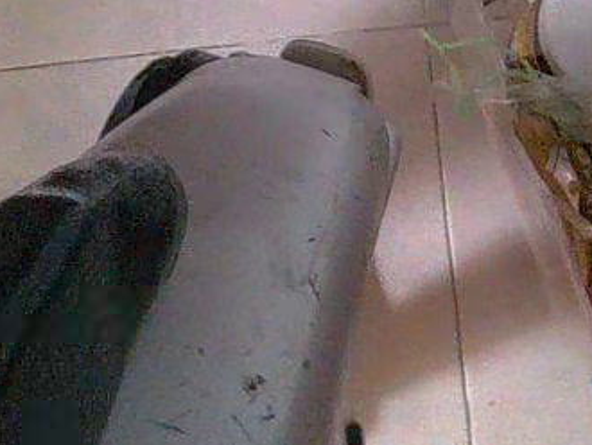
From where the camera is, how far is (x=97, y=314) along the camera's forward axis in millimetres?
81

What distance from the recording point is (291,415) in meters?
0.110

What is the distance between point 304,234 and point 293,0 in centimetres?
43.0

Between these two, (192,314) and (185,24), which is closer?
(192,314)

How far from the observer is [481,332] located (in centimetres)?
57.8

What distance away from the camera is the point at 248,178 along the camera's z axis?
14.0cm

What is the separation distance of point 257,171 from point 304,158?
0.050 ft

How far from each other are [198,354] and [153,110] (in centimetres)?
7.6

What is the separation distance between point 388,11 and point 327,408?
44.9cm

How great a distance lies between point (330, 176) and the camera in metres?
0.155

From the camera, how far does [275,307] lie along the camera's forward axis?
0.388 ft

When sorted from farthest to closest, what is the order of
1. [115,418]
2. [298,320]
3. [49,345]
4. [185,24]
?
[185,24] > [298,320] > [115,418] > [49,345]

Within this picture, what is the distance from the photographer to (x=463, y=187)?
55.9 cm

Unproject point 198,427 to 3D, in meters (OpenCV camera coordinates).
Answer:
(-0.012, 0.026, 0.099)

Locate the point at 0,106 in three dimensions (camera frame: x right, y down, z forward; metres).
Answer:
(-0.227, -0.091, 0.577)

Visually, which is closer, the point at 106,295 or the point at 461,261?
the point at 106,295

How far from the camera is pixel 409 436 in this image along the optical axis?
0.595 metres

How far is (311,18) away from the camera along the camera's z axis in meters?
0.533

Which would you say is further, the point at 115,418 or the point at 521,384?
the point at 521,384

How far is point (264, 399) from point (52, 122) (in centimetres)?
51.0

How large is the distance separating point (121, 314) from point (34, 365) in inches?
0.69

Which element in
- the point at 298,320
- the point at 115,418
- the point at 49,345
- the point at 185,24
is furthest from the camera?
the point at 185,24

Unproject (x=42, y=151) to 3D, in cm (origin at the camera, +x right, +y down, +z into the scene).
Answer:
(-19.4, -5.6, 57.8)
